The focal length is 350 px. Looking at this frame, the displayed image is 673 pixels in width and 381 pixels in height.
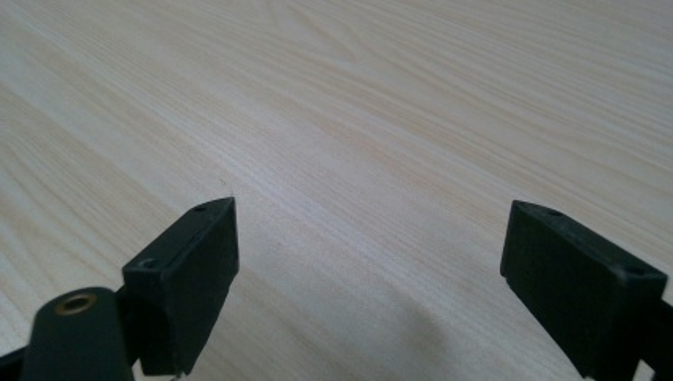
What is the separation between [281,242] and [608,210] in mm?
152

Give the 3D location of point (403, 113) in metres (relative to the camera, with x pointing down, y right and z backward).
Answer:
(-0.041, 0.036, -0.183)

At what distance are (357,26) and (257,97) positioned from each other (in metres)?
0.09

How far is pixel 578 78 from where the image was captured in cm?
21.7

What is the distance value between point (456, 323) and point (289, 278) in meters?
0.06

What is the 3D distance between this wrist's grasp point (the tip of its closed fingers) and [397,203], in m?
0.04

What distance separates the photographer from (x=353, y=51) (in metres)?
0.21

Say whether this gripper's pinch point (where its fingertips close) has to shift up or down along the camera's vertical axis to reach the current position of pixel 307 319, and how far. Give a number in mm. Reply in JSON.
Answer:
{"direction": "down", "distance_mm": 39}

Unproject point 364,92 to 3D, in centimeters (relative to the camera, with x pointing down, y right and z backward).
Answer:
(-5.3, 1.6, -18.9)

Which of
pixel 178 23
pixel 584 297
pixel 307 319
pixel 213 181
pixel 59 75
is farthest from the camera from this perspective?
pixel 178 23

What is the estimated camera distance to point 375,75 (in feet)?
0.65

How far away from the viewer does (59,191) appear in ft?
0.46

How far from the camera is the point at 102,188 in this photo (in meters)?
0.14

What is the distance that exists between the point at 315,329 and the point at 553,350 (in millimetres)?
86

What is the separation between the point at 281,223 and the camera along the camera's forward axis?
0.463 ft

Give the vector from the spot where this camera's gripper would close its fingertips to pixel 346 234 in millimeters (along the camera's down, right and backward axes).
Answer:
(11, -4, -29)

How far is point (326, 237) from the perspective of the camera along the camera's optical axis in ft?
0.46

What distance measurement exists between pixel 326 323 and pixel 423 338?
0.113ft

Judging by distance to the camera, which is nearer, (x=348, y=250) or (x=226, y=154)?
(x=348, y=250)

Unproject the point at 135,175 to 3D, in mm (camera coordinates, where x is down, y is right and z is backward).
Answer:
(-6, -86, -148)

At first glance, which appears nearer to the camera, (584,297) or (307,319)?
(584,297)

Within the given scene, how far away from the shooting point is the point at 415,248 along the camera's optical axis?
140mm

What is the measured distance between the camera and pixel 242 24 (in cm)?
21.3

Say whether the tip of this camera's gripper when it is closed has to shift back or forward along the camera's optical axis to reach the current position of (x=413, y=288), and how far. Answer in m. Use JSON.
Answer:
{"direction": "forward", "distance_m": 0.019}

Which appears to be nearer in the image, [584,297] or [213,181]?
[584,297]

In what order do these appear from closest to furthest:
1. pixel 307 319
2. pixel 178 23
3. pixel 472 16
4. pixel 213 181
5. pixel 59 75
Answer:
1. pixel 307 319
2. pixel 213 181
3. pixel 59 75
4. pixel 178 23
5. pixel 472 16

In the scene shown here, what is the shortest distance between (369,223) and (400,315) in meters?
0.04
